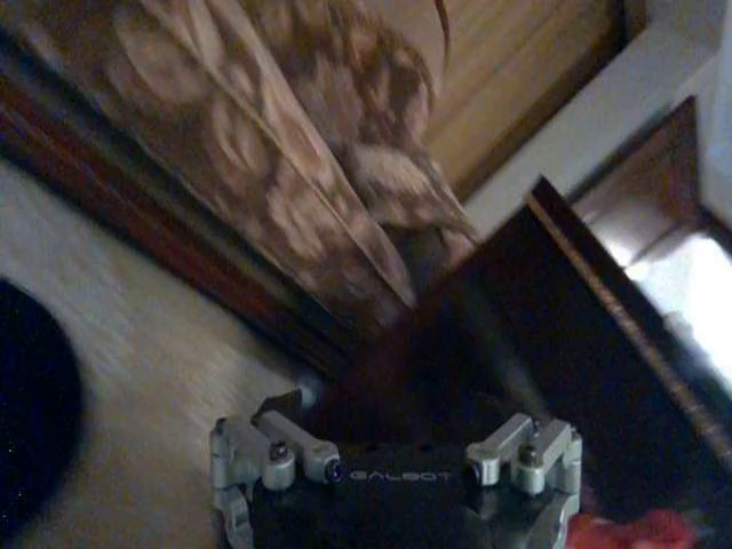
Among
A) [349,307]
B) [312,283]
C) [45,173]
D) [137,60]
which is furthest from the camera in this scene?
[349,307]

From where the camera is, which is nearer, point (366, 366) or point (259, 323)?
point (366, 366)

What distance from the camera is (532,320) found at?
2.051 feet

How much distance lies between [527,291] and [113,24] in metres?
0.74

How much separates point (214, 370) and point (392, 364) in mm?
511

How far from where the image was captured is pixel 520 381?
59.9cm

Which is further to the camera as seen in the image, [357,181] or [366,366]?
[357,181]

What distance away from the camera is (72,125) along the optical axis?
69.3 cm

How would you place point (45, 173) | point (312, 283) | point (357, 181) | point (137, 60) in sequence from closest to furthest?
point (137, 60), point (45, 173), point (312, 283), point (357, 181)

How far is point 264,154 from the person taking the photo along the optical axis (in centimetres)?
76.9

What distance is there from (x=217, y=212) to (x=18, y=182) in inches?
15.92

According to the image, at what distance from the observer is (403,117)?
1.64 meters

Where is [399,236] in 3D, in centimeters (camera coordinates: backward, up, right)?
(-132.4, 11.1, 9.9)

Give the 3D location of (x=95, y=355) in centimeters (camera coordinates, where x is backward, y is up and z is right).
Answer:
(-71.9, -11.3, -53.8)

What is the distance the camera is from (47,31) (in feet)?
1.78

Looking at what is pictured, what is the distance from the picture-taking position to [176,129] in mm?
671

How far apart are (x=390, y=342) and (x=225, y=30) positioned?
55.2 cm

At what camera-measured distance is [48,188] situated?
79.3 centimetres

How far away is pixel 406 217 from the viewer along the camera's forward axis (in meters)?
1.32

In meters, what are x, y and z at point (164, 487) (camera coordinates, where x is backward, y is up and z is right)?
(-0.709, -0.303, -0.399)

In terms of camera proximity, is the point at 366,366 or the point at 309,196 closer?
the point at 366,366

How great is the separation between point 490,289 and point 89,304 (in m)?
0.80

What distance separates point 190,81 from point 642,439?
2.661ft
